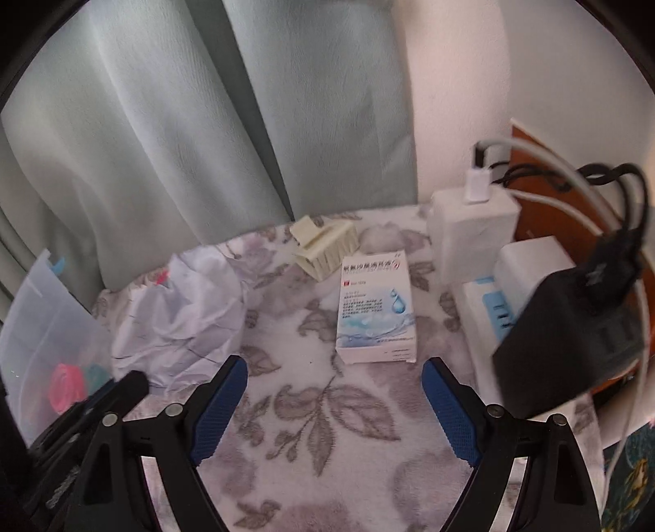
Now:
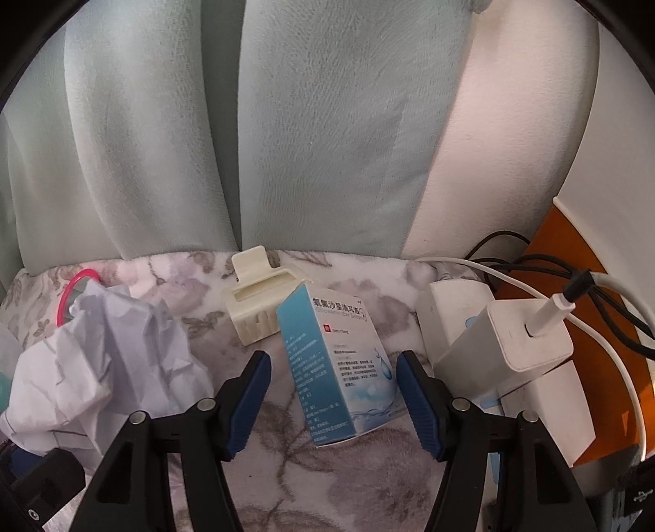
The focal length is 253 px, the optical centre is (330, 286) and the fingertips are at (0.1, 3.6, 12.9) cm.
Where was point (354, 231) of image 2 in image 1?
[372, 190]
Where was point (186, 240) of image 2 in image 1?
[253, 223]
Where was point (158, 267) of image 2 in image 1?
[234, 247]
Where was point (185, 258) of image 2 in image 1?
[253, 236]
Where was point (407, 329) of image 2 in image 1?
[423, 248]
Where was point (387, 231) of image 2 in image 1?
[396, 185]
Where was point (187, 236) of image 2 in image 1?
[253, 220]
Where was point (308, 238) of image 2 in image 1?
[339, 203]
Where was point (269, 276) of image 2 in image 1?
[320, 232]
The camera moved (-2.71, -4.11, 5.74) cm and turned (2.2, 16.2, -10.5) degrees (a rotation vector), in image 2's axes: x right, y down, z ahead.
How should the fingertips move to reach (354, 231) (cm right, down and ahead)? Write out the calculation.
In image 1: (372, 190)
Lens distortion: too large to triangulate
Depth ≈ 17.8 cm
Right of the camera ≈ 1.8 cm
Down from the camera ≈ -4.0 cm
Offset = (right, down, depth) - fingertips = (1.8, -4.0, 17.8) - (0.1, 3.6, 12.9) = (1.7, -7.6, 4.9) cm
Between the fingers? no
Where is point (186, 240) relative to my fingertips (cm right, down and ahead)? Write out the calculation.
In image 1: (253, 223)
Lens distortion: large, but it has little effect on this depth
Corrected for the turn = (253, 223) rotated by (-2.2, -16.2, 10.5) degrees = (181, 204)
Shift in y = 204 - 240 = -36 px
Pixels from centre = 204 - 286 = -82 px
Depth = (focal length × move down - pixels from centre × move ahead) / shift = (253 × (-4.11) - (-82) × 5.74) / (-36) = (-1039.83 - (-470.68)) / (-36) = -569.15 / (-36) = 15.8 cm
Right of the camera ≈ -10.3 cm
Down from the camera ≈ -3.4 cm
Offset = (right, down, depth) - fingertips = (-10.3, -3.4, 15.8) - (0.1, 3.6, 12.9) = (-10.4, -7.0, 2.9) cm
Between the fingers? no
